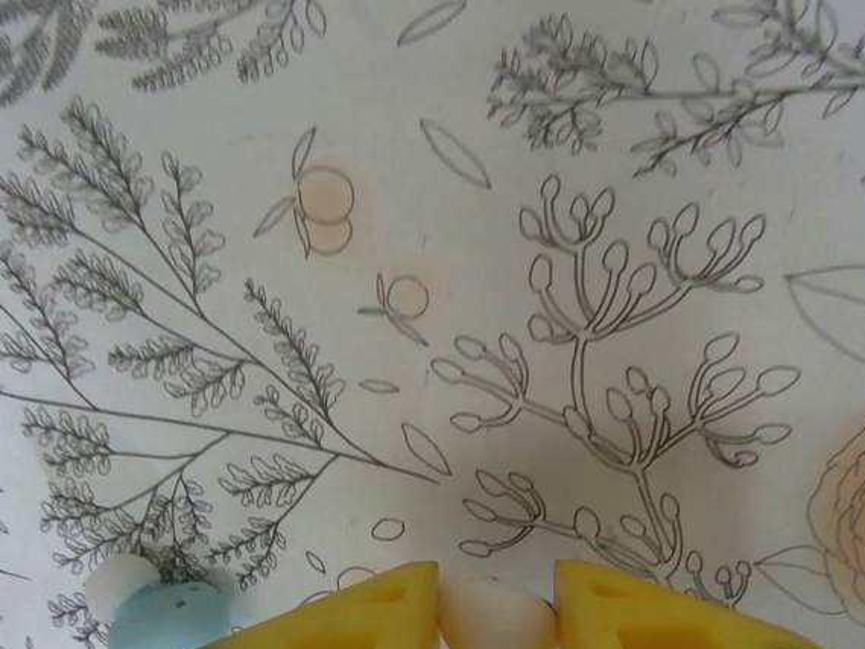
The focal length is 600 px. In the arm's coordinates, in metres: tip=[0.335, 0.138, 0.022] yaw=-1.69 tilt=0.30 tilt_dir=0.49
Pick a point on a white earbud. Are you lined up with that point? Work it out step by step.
White earbud: at (490, 642)
Spot straight below the gripper: (498, 590)
Error right in the image ≈ 0.000 m
Error up in the image ≈ -0.005 m
Image right, in the arm's axes = (cos(yaw), sin(yaw)) = (cos(-1.69), sin(-1.69)) = (-0.119, -0.993)
Image up, in the arm's axes = (-sin(yaw), cos(yaw)) = (0.993, -0.119)
Move = error right × image right + error up × image up = 0.000 × (-0.119, -0.993) + (-0.005) × (0.993, -0.119) = (-0.005, 0.001) m
New position = tip + move = (0.335, 0.138) + (-0.005, 0.001) = (0.330, 0.139) m
Length of the move = √((-0.005)² + 0.001²) = 0.005 m
Lined up (within 0.02 m)? 0.005 < 0.02, so yes
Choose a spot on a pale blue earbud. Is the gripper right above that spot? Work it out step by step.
Pale blue earbud: at (164, 626)
Spot straight below the gripper: (498, 590)
Error right in the image ≈ -0.058 m
Error up in the image ≈ -0.010 m
Image right, in the arm's axes = (cos(yaw), sin(yaw)) = (cos(-1.69), sin(-1.69)) = (-0.119, -0.993)
Image up, in the arm's axes = (-sin(yaw), cos(yaw)) = (0.993, -0.119)
Move = error right × image right + error up × image up = -0.058 × (-0.119, -0.993) + (-0.010) × (0.993, -0.119) = (-0.003, 0.059) m
New position = tip + move = (0.335, 0.138) + (-0.003, 0.059) = (0.332, 0.197) m
Length of the move = √((-0.003)² + 0.059²) = 0.059 m
Lined up (within 0.02 m)? 0.059 ≥ 0.02, so no
